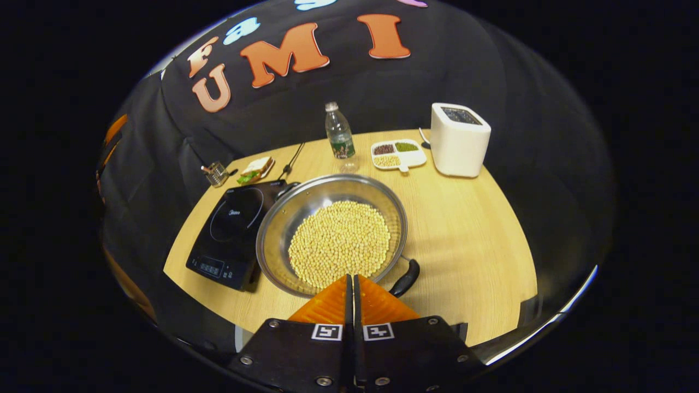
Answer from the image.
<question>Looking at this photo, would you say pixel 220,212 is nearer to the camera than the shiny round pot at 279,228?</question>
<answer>No.</answer>
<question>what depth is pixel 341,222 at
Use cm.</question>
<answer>About 31.6 cm from the camera.</answer>
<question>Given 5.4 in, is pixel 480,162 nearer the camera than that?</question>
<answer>No.</answer>
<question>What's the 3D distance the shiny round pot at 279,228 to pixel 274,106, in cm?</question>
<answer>Looks like 61.1 cm.</answer>
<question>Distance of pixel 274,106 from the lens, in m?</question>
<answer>About 0.585 m from the camera.</answer>
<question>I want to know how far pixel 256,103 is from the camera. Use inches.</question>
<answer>Roughly 22.0 in.</answer>
